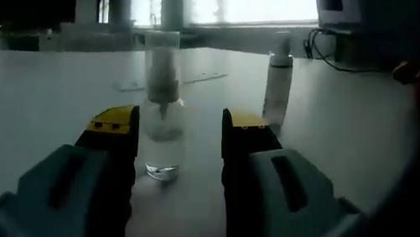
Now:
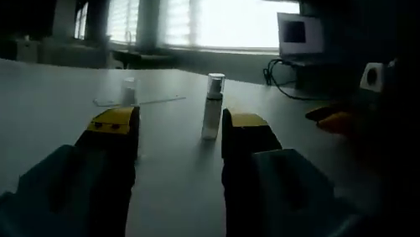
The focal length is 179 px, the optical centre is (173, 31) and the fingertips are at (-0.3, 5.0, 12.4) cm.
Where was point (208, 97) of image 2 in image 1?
[275, 64]
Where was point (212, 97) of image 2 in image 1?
[280, 63]
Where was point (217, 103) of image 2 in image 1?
[284, 70]
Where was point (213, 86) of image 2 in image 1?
[280, 47]
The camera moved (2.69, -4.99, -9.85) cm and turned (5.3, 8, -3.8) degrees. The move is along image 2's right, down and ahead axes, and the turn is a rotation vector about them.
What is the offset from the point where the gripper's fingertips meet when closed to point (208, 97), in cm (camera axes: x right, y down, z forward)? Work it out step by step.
Same point in image 1: (275, 64)
Lens distortion: too large to triangulate
Estimated depth ≈ 28.6 cm
Right of the camera ≈ 6.1 cm
Down from the camera ≈ 11.1 cm
Offset = (right, down, depth) − fingertips = (6.1, 11.1, 28.6) − (-0.3, 5.0, 12.4) = (6.4, 6.1, 16.2) cm
Between the fingers? no
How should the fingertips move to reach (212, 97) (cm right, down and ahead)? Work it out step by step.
Same point in image 1: (280, 63)
Lens distortion: too large to triangulate
Estimated depth ≈ 28.3 cm
Right of the camera ≈ 6.7 cm
Down from the camera ≈ 11.0 cm
Offset = (right, down, depth) − fingertips = (6.7, 11.0, 28.3) − (-0.3, 5.0, 12.4) = (7.0, 6.0, 15.9) cm
Between the fingers? no
